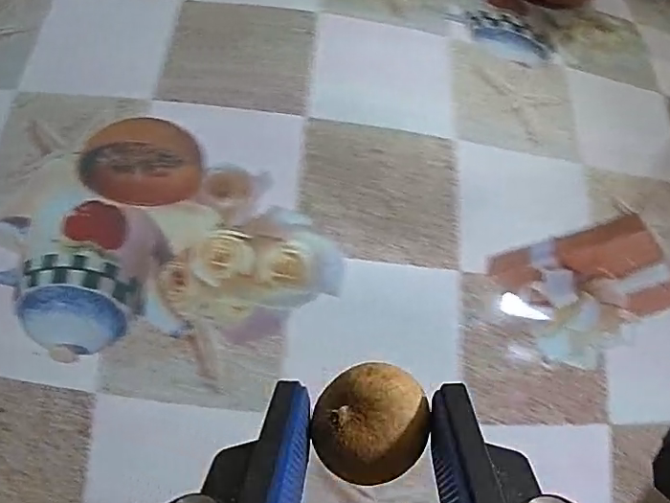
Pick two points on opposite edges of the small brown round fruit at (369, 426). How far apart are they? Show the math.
Actual size ≈ 2.6 cm
Edges: (369, 362), (369, 486)
Size in pixels = 486 − 362 = 124 px
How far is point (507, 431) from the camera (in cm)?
21.3
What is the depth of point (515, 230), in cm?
24.8
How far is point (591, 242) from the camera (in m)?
0.254
